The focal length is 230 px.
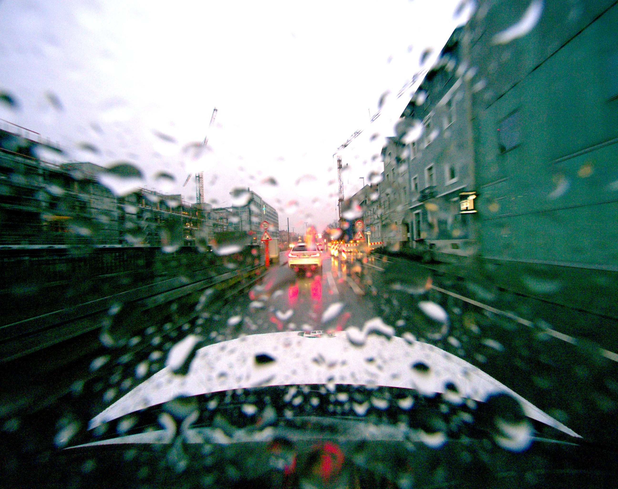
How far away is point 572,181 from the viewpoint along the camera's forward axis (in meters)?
9.49

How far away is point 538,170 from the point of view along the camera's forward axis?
10.9 metres

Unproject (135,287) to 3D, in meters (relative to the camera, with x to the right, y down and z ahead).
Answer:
(-3.00, 0.73, 3.90)

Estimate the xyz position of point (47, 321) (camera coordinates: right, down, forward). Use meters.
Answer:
(-3.02, 0.88, 2.63)

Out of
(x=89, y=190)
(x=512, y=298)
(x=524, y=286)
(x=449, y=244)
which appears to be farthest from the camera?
(x=89, y=190)

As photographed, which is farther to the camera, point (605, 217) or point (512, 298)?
point (605, 217)

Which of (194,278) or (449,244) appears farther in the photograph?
(449,244)

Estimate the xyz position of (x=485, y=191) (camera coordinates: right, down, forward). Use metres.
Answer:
(10.83, -3.19, 14.55)

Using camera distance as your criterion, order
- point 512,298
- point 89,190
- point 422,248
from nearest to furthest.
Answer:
point 512,298 < point 422,248 < point 89,190

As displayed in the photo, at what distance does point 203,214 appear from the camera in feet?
110

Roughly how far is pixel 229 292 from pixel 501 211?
49.8 feet

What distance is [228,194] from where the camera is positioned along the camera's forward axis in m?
15.1

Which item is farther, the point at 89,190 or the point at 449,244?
the point at 89,190

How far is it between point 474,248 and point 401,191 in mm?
15181

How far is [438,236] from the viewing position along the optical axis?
20.2 m

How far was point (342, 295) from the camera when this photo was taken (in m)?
16.6

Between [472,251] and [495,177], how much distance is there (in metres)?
4.82

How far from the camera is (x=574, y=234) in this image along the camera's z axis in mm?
9516

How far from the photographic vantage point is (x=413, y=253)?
1776 cm

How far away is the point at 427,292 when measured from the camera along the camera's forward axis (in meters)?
6.96

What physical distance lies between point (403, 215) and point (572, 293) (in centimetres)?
2342

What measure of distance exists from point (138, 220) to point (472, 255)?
69.5 metres

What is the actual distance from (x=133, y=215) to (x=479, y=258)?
69238 mm
